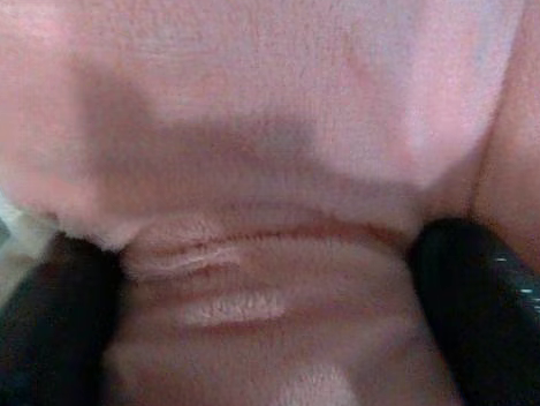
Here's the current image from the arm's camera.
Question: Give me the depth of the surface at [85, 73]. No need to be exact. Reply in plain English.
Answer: Approximately 0.07 meters.

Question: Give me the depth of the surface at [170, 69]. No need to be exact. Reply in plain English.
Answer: Approximately 0.07 meters.

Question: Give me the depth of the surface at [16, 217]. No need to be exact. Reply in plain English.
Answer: Approximately 0.08 meters.

